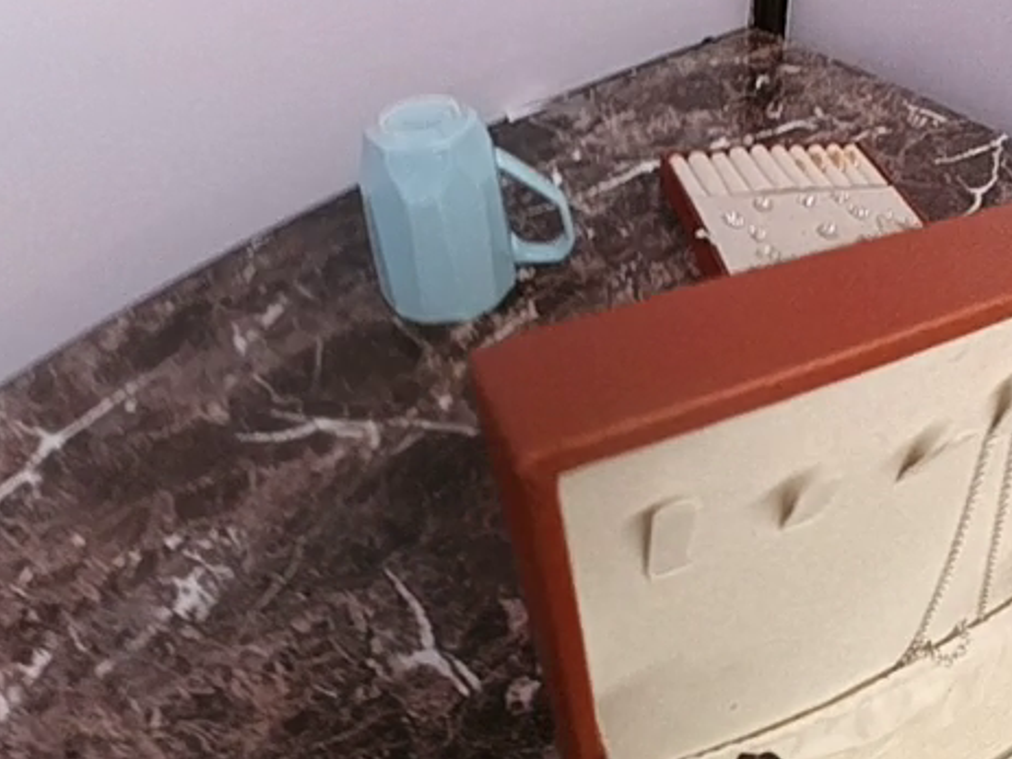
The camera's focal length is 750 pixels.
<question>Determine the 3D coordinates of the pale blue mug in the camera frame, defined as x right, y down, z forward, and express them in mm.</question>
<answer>[-24, -82, 391]</answer>
